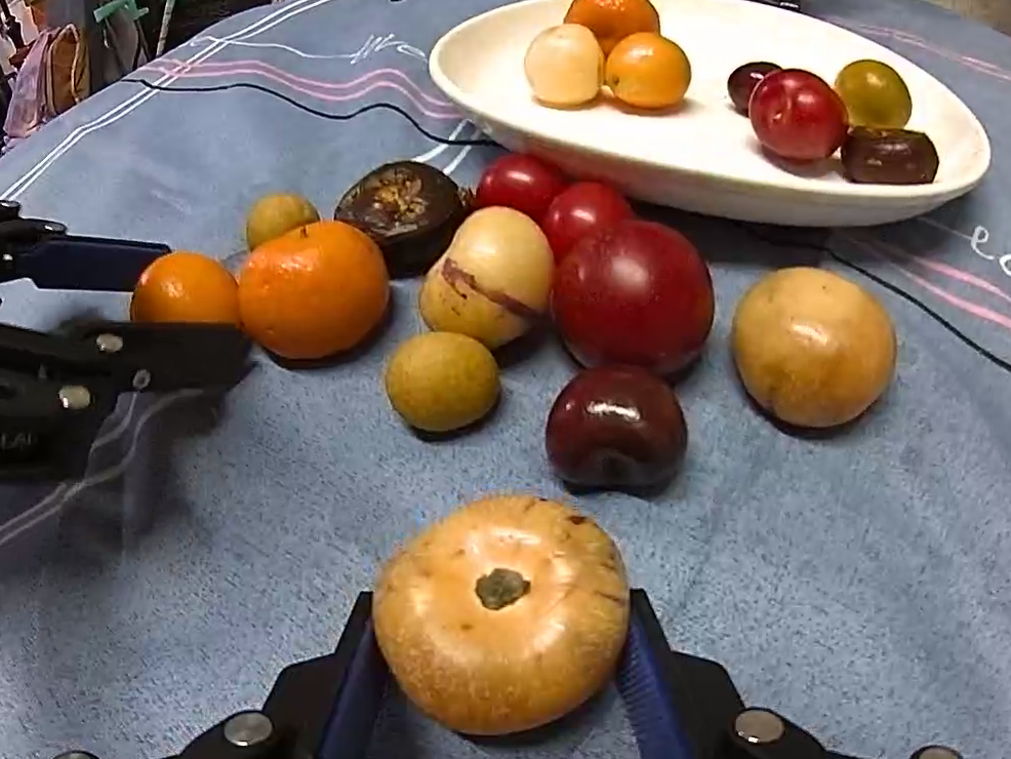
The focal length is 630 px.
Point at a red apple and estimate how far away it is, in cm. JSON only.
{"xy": [592, 206], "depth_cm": 17.4}
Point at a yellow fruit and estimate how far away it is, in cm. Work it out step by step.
Pixel: (438, 377)
Opposite edges: (384, 385), (498, 378)
Size in the image = √((498 − 384)² + (385 − 378)²) = 114 px
Actual size ≈ 2.8 cm
Distance = focal length × actual size ÷ size in the image = 630 × 2.8 ÷ 114 = 15.5 cm
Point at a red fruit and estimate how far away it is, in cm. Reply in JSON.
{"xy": [631, 294], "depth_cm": 14.3}
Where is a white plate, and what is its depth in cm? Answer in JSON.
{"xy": [483, 53], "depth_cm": 26.8}
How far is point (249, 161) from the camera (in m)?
0.262
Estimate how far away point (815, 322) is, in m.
0.136
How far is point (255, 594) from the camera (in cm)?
13.4
